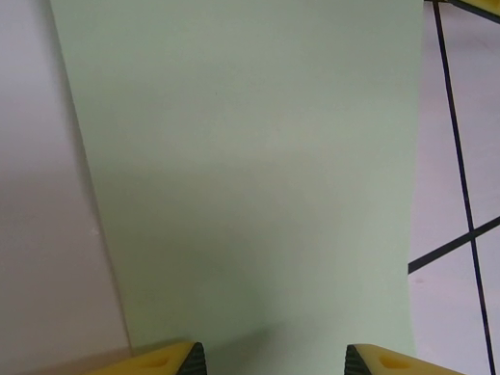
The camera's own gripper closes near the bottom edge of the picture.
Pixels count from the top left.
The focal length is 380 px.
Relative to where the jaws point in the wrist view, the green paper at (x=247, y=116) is 52 millimeters up.
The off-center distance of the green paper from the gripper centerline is 8 millimeters left.
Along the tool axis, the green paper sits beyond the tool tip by 38 millimeters.
